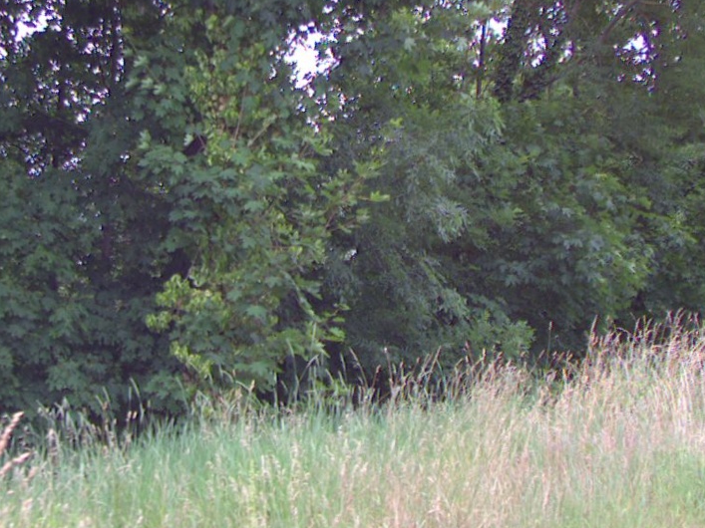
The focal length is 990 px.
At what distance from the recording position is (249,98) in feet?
26.5

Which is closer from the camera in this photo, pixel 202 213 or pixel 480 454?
pixel 480 454

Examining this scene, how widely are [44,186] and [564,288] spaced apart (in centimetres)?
770

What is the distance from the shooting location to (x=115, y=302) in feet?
35.3

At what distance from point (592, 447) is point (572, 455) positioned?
1.04 feet

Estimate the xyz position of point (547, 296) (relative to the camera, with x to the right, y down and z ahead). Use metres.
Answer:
(2.78, 0.47, 15.39)

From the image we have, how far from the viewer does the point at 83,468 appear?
10620mm

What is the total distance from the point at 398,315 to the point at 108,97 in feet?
16.4

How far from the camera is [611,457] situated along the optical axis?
6.25 meters

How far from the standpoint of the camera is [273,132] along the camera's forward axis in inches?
334

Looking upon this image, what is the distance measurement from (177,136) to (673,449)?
435 cm

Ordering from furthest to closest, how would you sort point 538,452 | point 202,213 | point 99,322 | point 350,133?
point 350,133
point 99,322
point 202,213
point 538,452

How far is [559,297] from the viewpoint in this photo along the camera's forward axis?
16.1 metres

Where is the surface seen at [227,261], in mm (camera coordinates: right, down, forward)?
(-1055, -19, 8265)

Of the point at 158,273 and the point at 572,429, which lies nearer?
the point at 572,429

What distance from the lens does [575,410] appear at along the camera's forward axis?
6951 millimetres

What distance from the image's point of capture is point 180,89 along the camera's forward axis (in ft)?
26.4

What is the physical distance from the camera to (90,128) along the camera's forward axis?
361 inches

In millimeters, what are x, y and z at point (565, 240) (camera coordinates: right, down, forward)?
(2848, -301, 14560)

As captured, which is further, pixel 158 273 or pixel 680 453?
pixel 158 273

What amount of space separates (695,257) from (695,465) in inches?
539

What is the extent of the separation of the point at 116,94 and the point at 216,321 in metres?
2.80

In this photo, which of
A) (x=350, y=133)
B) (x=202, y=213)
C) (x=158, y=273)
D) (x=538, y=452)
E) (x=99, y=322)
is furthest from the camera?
(x=350, y=133)
